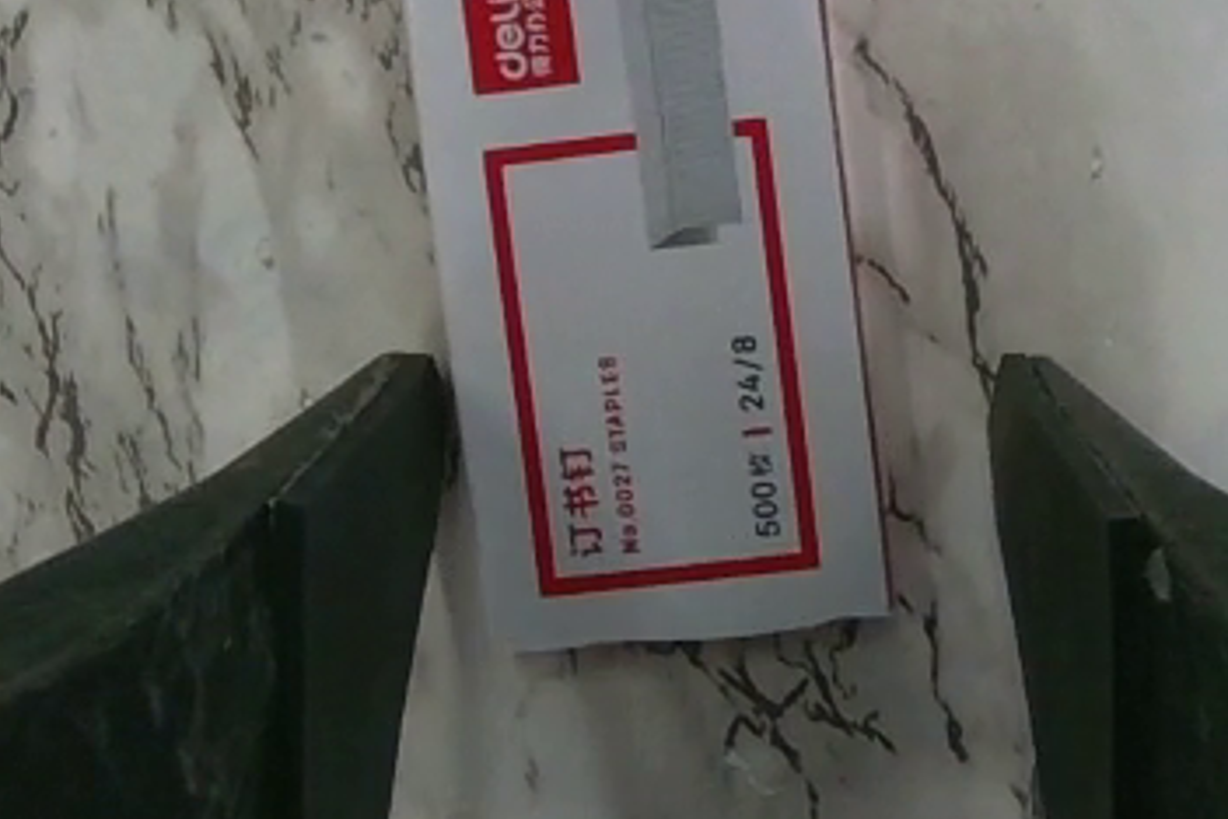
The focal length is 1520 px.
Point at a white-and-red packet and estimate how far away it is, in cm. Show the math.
Pixel: (627, 117)
Endpoints: (447, 303), (847, 257)
Span in the image = √((847 − 447)² + (303 − 257)²) = 403 px
Real span ≈ 3.8 cm
Distance from the camera = focal length × real span / span in the image = 1520 × 3.8 / 403 = 14.3 cm
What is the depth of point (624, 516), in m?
0.145
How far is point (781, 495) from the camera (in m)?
0.144
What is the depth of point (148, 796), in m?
0.079
